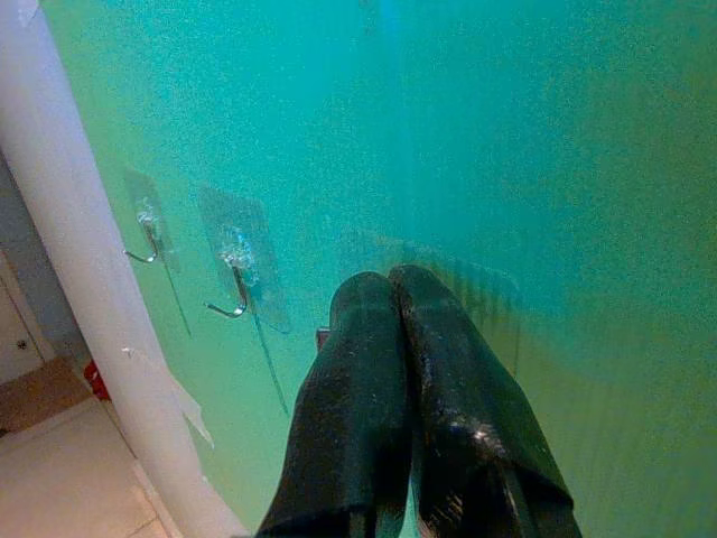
Estimate how far from the lens the hooks located at 240,306 is.

0.193 m

Which is the closer of the two, the surface at 220,56 or the surface at 518,317?

the surface at 518,317

How far does the camera sit from the surface at 189,147?

0.173 m

Distance from camera to the surface at 588,409 minus distance to the surface at 695,183: what is it?

0.030 m

